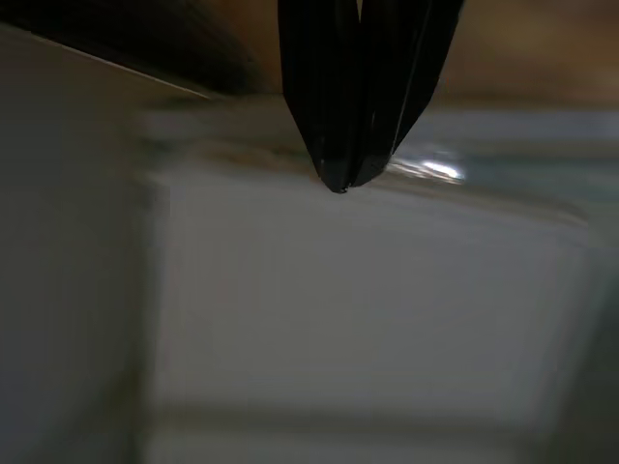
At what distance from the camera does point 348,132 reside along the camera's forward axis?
82 millimetres

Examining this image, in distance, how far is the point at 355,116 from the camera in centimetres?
7.9

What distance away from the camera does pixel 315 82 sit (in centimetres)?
7.1

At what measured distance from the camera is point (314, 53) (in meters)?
0.067

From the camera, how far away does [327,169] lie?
0.289ft

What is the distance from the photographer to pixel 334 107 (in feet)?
0.247

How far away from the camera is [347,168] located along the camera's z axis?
0.290 feet

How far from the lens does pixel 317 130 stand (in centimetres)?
8.0
